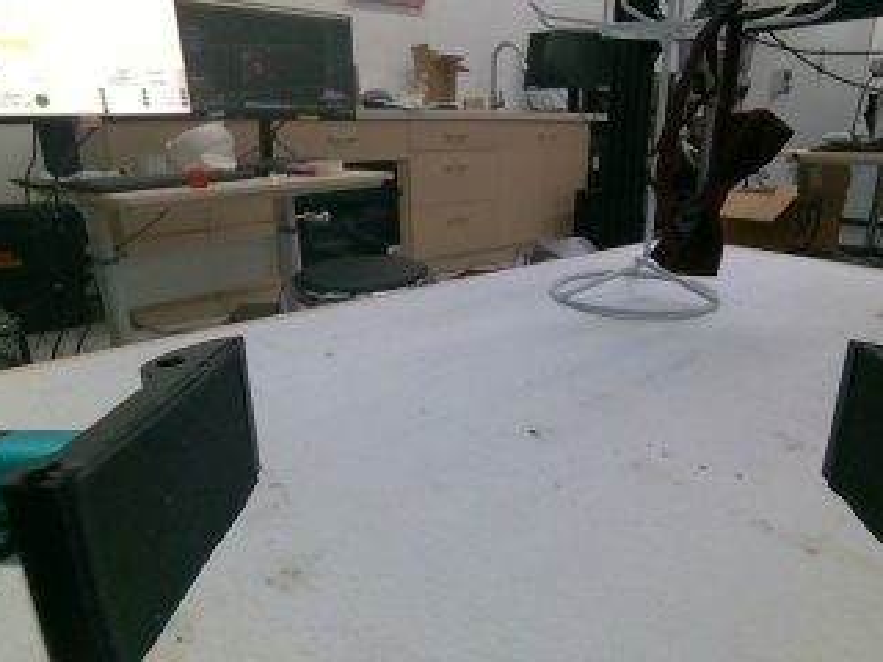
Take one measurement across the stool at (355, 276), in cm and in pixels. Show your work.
Real size ≈ 32.2 cm
Opposite edges: (297, 288), (424, 262)
Apparent size = √((424 − 297)² + (288 − 262)²) = 130 px
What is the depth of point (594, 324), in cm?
43.5
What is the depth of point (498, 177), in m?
3.289
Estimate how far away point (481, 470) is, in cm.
25.1
